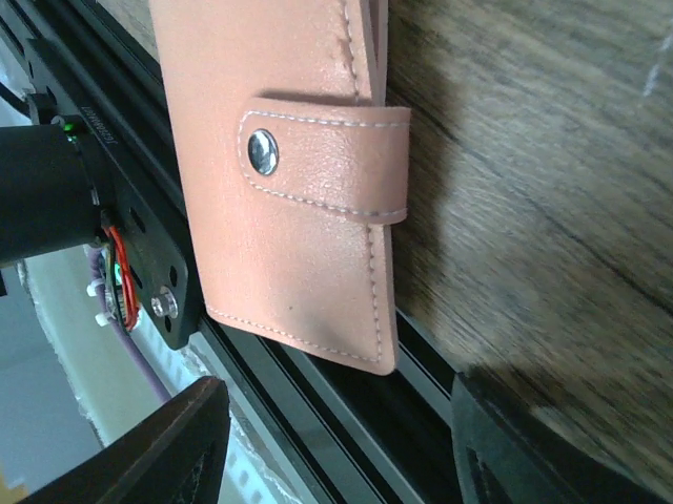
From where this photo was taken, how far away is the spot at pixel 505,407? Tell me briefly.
Approximately 7.4 centimeters.
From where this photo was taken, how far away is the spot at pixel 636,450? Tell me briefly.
Approximately 7.2 centimeters.
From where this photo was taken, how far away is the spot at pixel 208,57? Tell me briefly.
Approximately 9.8 centimeters.
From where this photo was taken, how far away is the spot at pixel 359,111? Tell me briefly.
Approximately 7.3 centimeters.
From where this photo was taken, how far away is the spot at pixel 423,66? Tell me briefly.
Approximately 8.0 centimeters.
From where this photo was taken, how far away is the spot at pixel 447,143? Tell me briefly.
Approximately 8.1 centimeters.
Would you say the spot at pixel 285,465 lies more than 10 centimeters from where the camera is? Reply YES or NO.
YES
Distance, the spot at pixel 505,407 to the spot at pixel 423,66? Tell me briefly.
Roughly 6.7 centimeters.
